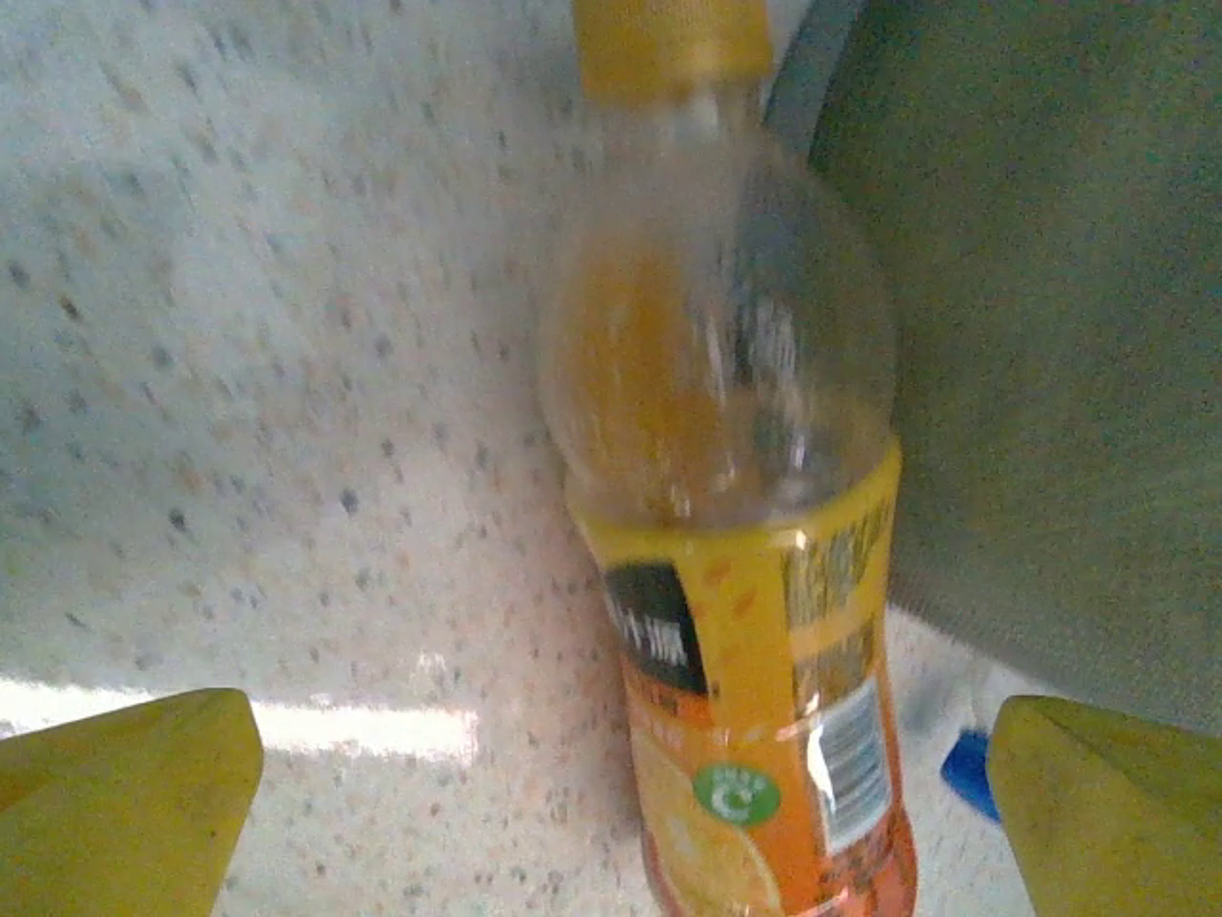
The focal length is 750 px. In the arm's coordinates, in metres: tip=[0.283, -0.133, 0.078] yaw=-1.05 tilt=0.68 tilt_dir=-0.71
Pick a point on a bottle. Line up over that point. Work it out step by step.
Bottle: at (718, 352)
Going straight down, the gripper lands at: (413, 561)
Error right in the image ~ 0.032 m
Error up in the image ~ 0.043 m
Image right, in the arm's axes = (cos(yaw), sin(yaw)) = (cos(-1.05), sin(-1.05)) = (0.498, -0.867)
Image up, in the arm's axes = (-sin(yaw), cos(yaw)) = (0.867, 0.498)
Move = error right * image right + error up * image up = 0.032 * (0.498, -0.867) + 0.043 * (0.867, 0.498) = (0.053, -0.006) m
Goal = tip + move = (0.283, -0.133) + (0.053, -0.006) = (0.336, -0.139) m
Distance to move = sqrt(0.053**2 + (-0.006)**2) = 0.053 m
Lined up before moving (within 0.02 m)? 0.053 >= 0.02, so no
